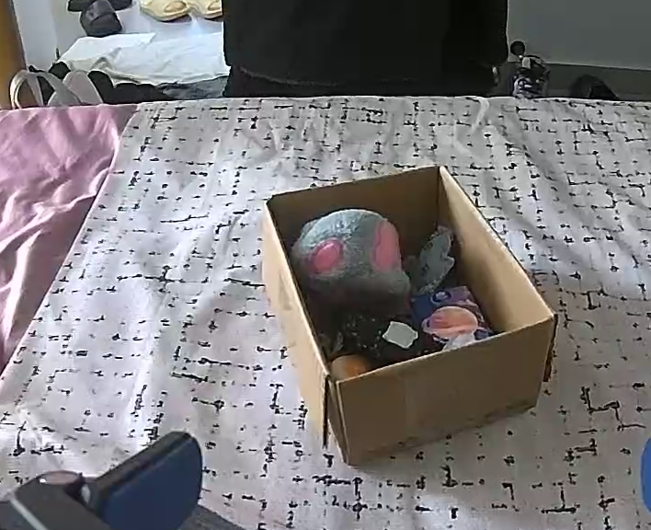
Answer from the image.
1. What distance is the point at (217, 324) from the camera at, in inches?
22.0 inches.
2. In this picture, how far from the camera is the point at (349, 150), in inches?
29.3 inches.
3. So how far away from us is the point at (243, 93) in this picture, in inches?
45.9 inches.
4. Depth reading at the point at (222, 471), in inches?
17.8 inches.
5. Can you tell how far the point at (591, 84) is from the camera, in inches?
64.3 inches.
